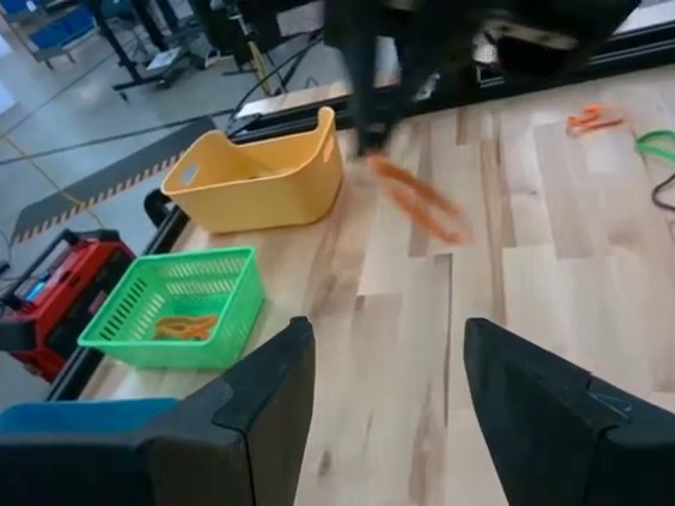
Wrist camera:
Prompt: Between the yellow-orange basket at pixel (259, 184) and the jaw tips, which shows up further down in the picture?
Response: the jaw tips

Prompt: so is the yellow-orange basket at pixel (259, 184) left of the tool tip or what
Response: yes

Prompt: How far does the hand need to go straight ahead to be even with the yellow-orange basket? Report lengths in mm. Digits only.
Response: 378

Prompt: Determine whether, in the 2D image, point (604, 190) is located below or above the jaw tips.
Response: above

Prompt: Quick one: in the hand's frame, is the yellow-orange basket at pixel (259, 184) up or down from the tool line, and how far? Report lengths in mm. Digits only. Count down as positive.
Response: 36

